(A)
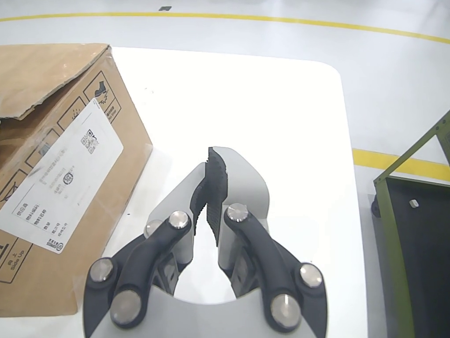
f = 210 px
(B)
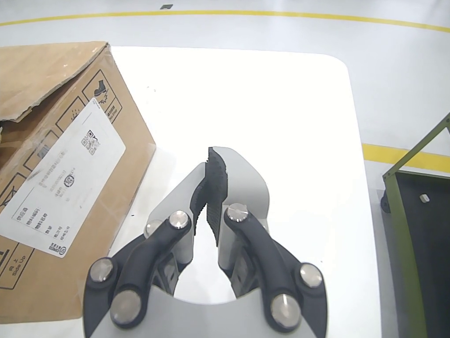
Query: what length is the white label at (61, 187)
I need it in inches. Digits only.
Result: 5.1
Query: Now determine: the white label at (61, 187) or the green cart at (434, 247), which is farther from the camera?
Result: green cart
